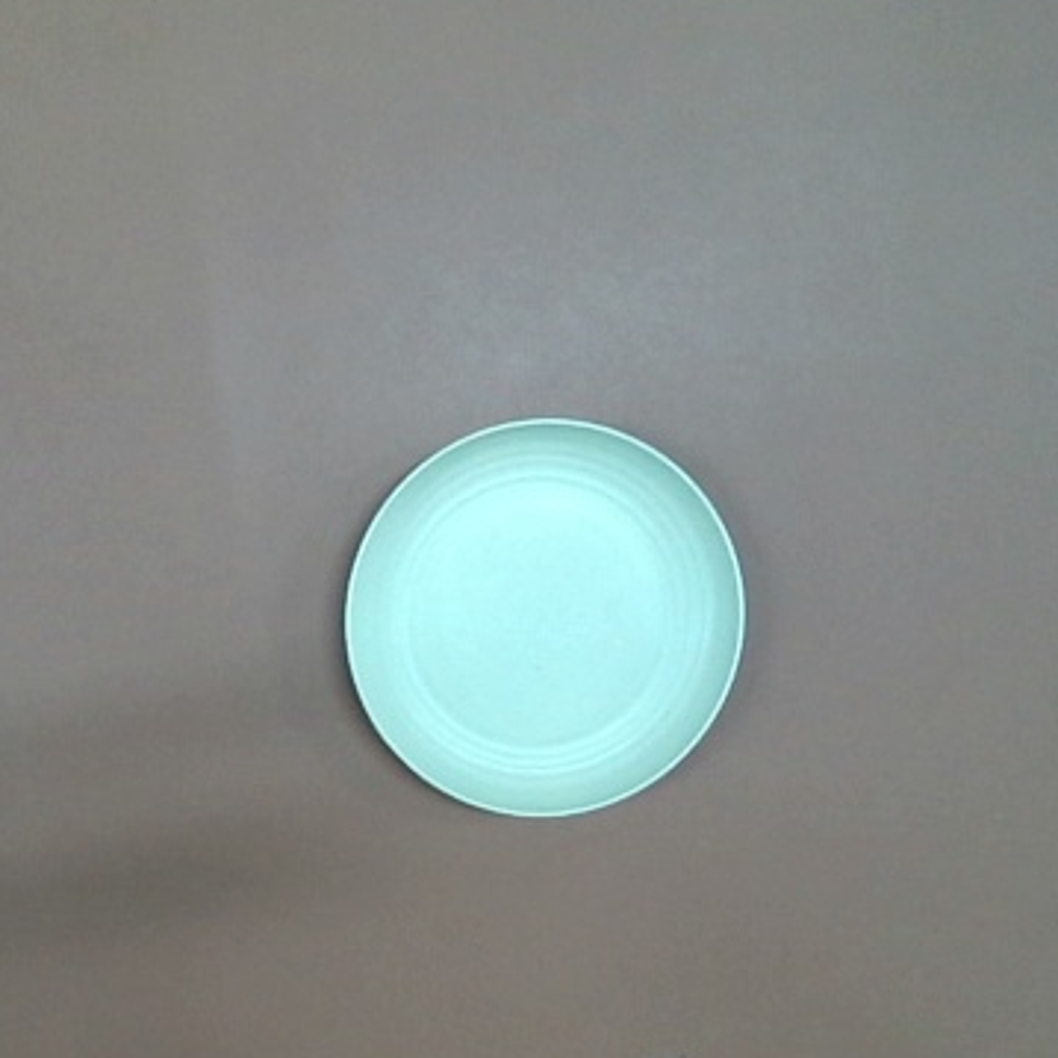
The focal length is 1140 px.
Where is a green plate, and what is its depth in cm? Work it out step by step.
Pixel: (543, 602)
Opposite edges: (346, 617), (744, 617)
Apparent span = 744 - 346 = 398 px
Actual span ≈ 22.7 cm
Distance from the camera = focal length · actual span / apparent span = 1140 · 22.7 / 398 = 65.0 cm
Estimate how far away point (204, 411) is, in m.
0.653
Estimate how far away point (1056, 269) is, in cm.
64.0
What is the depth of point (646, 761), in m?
0.667
